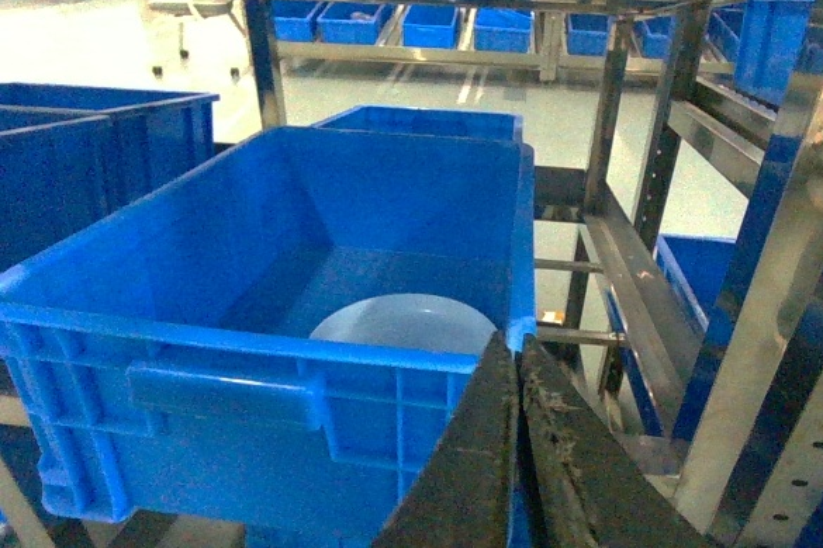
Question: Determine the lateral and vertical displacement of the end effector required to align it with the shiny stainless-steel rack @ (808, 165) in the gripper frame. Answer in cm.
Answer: 17.6 cm to the right / 5.3 cm down

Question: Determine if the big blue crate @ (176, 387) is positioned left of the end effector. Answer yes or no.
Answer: yes

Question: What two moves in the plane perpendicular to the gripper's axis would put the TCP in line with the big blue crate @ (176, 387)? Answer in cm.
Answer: 15.8 cm to the left / 15.0 cm down

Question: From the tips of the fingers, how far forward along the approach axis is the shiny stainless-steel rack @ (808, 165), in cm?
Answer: approx. 20.1 cm

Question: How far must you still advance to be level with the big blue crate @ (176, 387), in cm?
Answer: approx. 13.0 cm

